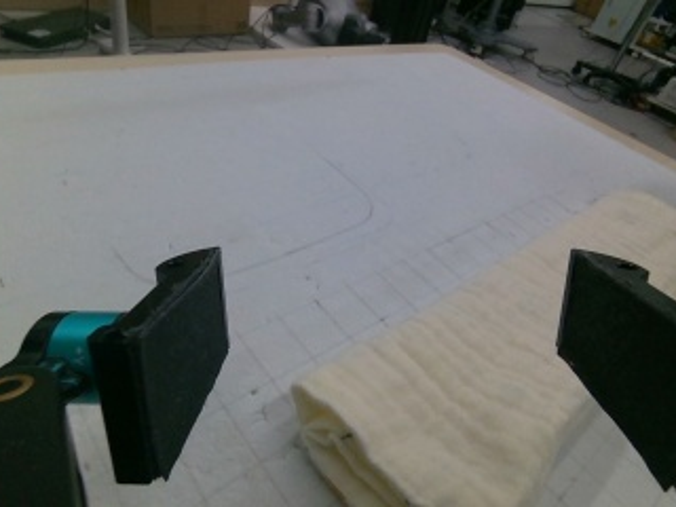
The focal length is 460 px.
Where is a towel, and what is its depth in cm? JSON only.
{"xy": [440, 412], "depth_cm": 15.3}
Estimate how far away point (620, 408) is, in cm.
8.1
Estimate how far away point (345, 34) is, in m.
2.360
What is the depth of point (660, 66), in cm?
339.1
